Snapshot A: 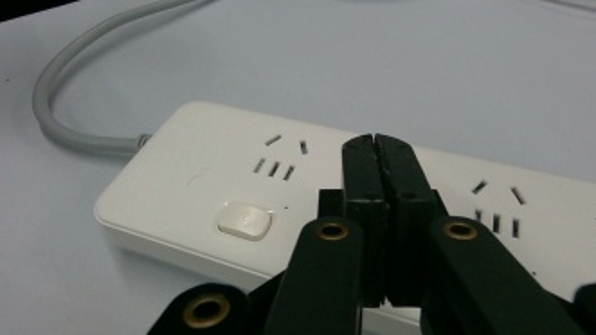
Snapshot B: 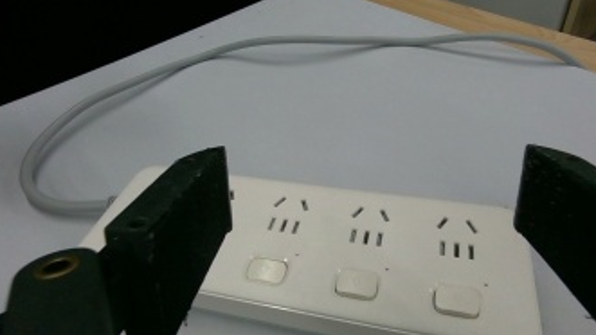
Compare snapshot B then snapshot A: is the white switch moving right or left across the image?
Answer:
left
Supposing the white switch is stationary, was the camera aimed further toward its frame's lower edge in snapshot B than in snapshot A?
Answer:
no
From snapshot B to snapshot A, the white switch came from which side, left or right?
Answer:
right
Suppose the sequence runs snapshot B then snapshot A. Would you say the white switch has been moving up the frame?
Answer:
yes
